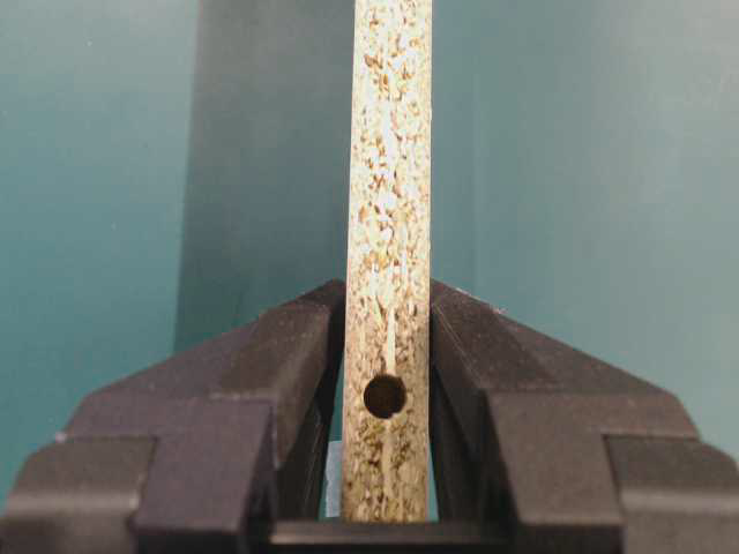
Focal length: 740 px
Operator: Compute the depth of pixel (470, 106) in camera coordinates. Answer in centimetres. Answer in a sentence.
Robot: From the lens, pixel (470, 106) is about 18.7 centimetres away.
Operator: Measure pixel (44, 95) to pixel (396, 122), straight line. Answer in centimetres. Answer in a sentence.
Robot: The distance separating pixel (44, 95) and pixel (396, 122) is roughly 9.3 centimetres.
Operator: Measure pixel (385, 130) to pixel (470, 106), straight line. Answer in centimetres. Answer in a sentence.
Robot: Taking depth into account, pixel (385, 130) and pixel (470, 106) are 4.5 centimetres apart.
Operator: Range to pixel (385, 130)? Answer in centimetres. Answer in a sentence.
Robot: Pixel (385, 130) sits 15.1 centimetres from the camera.
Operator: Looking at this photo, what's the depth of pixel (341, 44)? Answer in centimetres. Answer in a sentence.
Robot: The distance from the camera to pixel (341, 44) is 18.8 centimetres.
